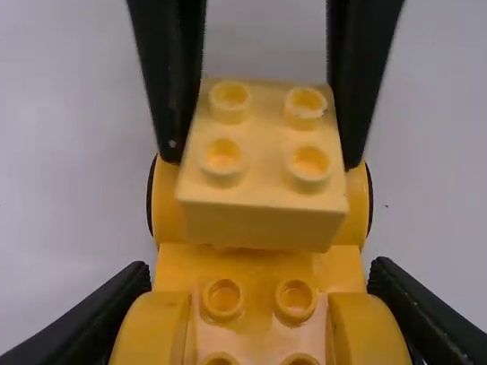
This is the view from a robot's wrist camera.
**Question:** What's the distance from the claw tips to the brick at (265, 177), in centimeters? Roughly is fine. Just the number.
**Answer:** 4

